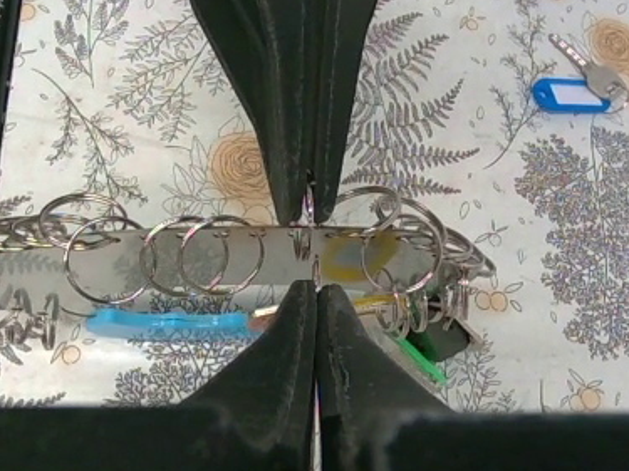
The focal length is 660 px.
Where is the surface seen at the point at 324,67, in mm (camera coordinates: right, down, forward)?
(2, -37, 143)

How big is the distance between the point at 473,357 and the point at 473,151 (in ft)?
0.353

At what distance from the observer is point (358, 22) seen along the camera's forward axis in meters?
0.141

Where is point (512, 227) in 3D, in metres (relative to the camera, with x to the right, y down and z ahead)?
(0.099, -0.004, 0.328)

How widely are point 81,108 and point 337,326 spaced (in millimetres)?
237

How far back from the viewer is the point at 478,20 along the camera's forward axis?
372mm

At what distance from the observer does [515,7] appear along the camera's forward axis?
1.250 feet

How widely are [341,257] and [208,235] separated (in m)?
0.035

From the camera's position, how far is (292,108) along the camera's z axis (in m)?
0.145

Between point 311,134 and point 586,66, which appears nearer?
point 311,134

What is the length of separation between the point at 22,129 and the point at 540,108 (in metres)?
0.265

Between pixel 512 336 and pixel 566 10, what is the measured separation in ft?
0.679

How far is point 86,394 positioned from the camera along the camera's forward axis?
26.5cm

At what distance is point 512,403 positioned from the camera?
296mm

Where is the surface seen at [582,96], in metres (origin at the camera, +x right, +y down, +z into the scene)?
(0.149, -0.077, 0.360)

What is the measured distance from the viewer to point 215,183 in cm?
30.7

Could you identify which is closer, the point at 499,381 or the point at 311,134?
the point at 311,134

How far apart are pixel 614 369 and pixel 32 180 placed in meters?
0.283

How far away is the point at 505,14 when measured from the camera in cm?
37.7

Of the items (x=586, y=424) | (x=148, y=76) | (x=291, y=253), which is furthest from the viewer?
(x=148, y=76)

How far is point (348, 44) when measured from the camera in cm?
14.2

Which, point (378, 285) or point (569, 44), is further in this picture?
point (569, 44)

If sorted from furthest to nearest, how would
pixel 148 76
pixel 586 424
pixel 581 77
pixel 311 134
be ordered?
pixel 581 77, pixel 148 76, pixel 311 134, pixel 586 424
